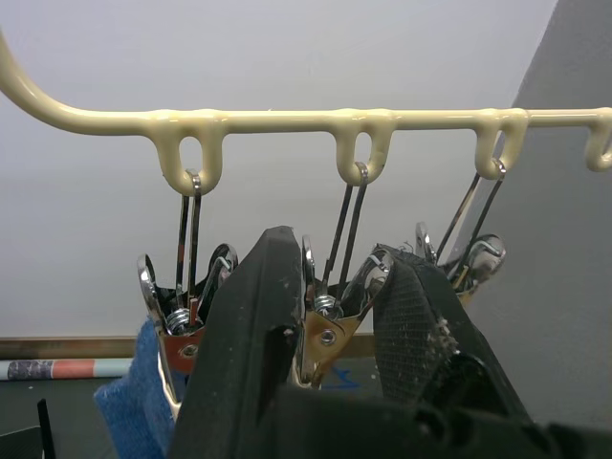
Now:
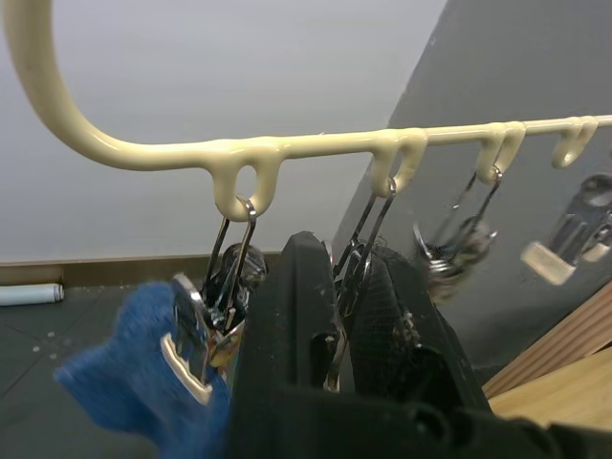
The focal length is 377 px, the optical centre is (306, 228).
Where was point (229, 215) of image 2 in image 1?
moved
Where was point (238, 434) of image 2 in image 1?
on the gripper
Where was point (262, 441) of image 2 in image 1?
on the gripper
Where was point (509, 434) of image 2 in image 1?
on the gripper
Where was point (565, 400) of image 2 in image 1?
out of view
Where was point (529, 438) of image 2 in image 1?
on the gripper
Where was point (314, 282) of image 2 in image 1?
on the gripper
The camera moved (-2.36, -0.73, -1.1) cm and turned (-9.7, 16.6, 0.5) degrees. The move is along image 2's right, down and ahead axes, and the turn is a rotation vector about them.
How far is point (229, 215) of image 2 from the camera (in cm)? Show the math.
Same point in image 1: it moved, so can't triangulate
Depth by eye ≈ 10.5 cm
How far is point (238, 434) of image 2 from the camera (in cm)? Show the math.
Same point in image 1: it moves with the camera, so can't triangulate
Depth by eye ≈ 5.4 cm
